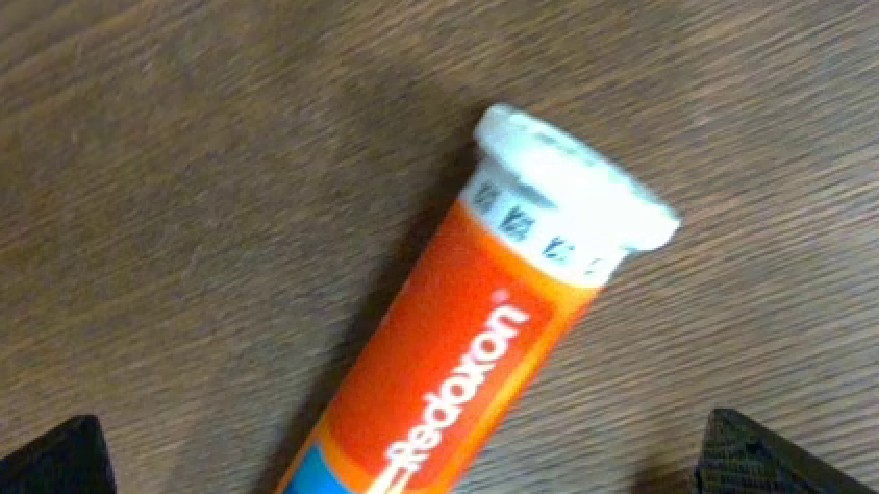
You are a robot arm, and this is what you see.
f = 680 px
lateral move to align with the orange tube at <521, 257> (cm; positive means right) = +1.7
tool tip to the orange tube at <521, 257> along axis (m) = 0.016
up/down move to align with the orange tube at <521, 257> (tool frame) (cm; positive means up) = +2.2
